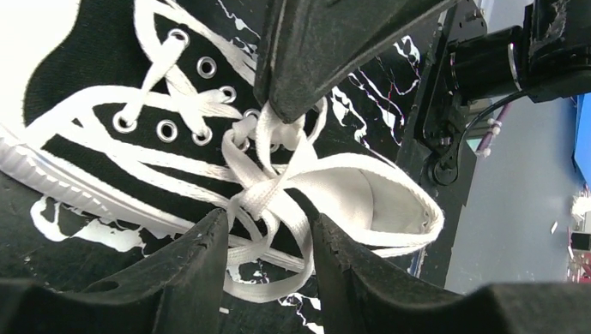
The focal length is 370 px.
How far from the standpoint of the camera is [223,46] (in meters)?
0.156

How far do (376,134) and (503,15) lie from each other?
33.2 cm

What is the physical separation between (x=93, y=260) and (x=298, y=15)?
5.50 inches

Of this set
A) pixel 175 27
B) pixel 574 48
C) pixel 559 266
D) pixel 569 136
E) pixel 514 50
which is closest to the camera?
pixel 175 27

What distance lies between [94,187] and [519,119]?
550 millimetres

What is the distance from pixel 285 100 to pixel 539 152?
23.30 inches

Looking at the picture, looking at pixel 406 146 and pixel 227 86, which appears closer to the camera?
pixel 227 86

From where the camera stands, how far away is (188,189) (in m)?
0.146

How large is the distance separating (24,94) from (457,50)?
367 millimetres

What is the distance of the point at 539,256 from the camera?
1.813 feet

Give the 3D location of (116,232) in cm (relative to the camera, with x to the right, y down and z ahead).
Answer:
(-8.5, 3.1, 17.1)

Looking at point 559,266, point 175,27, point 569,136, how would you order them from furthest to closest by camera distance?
point 569,136
point 559,266
point 175,27

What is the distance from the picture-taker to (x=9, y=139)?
0.390 feet

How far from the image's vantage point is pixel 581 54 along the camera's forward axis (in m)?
0.288

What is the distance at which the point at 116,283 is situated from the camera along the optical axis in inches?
2.86

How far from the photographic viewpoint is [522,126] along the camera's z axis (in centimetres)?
53.2

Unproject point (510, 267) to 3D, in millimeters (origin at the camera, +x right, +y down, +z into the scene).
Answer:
(273, 128, 481)

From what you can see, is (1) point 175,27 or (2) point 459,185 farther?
(2) point 459,185

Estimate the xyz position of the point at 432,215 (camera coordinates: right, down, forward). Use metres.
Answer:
(0.070, 0.025, 0.193)

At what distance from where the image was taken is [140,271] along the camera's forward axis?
82 mm

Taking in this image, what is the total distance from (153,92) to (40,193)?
68 millimetres

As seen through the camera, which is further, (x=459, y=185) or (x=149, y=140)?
(x=459, y=185)

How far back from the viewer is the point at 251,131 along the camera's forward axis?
0.481 feet
